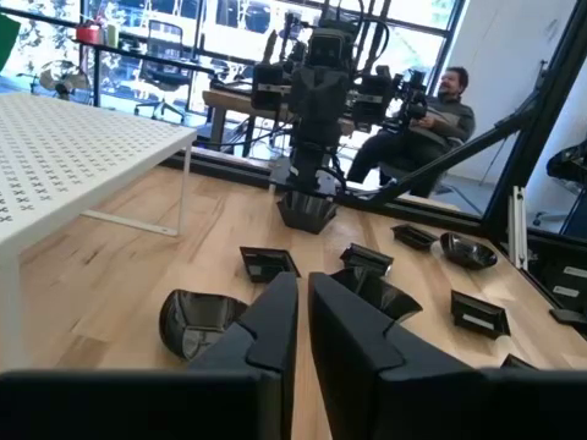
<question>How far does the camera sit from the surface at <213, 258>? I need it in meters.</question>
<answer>Around 0.468 meters.</answer>
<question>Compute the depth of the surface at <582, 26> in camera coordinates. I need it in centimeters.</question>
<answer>Around 65.8 centimeters.</answer>
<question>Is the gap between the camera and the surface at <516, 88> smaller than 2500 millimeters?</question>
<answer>No.</answer>
